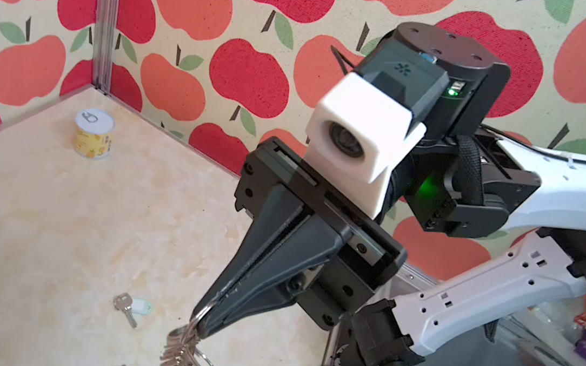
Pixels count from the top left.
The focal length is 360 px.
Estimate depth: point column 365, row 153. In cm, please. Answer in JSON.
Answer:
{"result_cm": 15.0}
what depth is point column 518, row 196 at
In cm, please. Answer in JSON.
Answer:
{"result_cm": 32.4}
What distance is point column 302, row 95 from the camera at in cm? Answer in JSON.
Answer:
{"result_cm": 74.8}
